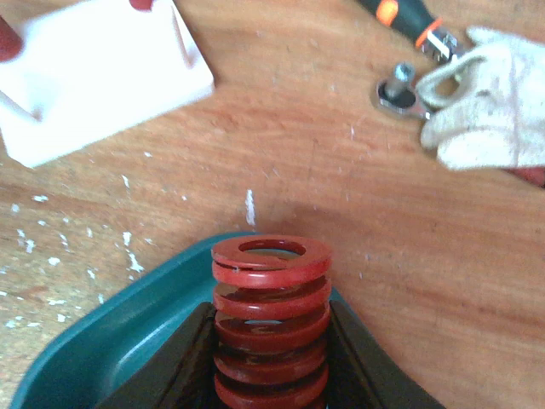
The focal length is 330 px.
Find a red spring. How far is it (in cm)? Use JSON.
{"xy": [271, 296], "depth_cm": 7.6}
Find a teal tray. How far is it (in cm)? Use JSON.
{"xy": [99, 353], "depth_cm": 18.8}
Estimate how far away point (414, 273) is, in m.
0.23
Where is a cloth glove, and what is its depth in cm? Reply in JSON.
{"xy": [487, 125], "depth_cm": 22.5}
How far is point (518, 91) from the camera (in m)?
0.26
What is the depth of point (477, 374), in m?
0.21
